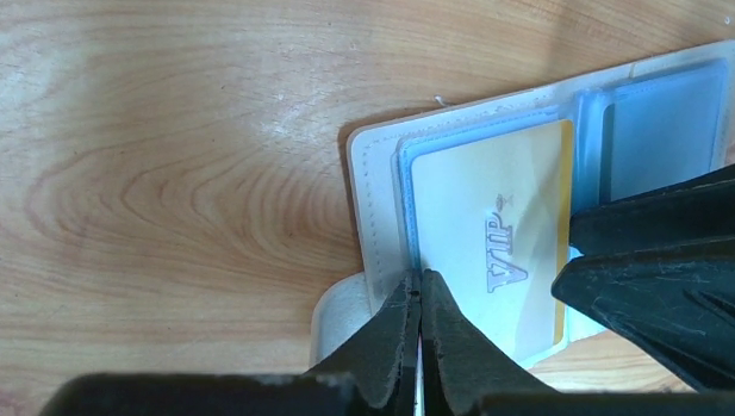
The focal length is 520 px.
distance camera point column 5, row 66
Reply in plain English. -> 3.9 in from the camera.
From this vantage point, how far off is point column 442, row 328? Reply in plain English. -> Estimated at 3.8 in.
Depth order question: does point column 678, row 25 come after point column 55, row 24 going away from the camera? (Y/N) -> Y
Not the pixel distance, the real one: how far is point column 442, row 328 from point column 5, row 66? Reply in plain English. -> Just about 3.6 in.
